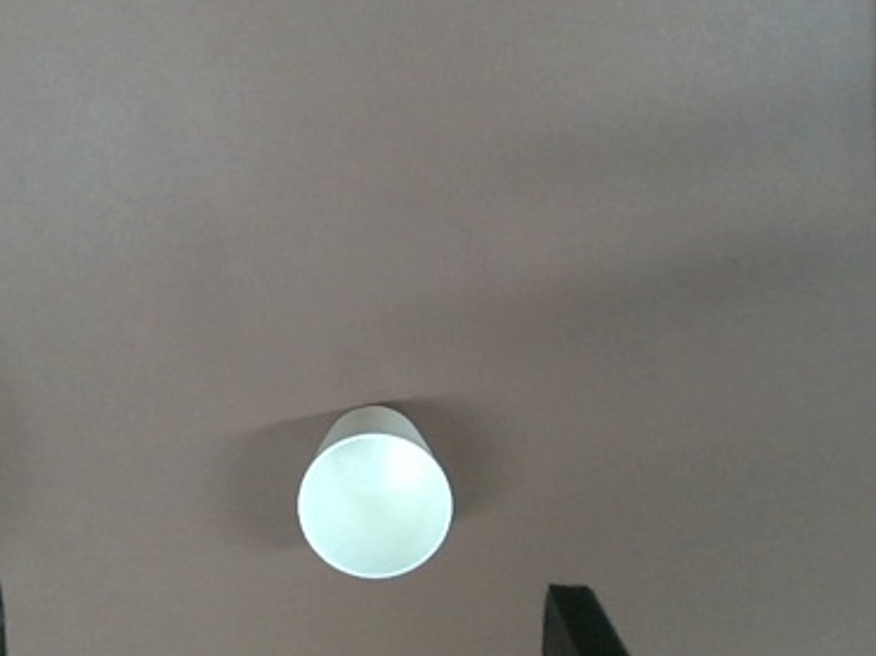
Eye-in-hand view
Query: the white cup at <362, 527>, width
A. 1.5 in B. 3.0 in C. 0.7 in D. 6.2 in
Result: B
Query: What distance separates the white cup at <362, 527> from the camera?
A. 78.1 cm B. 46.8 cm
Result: B
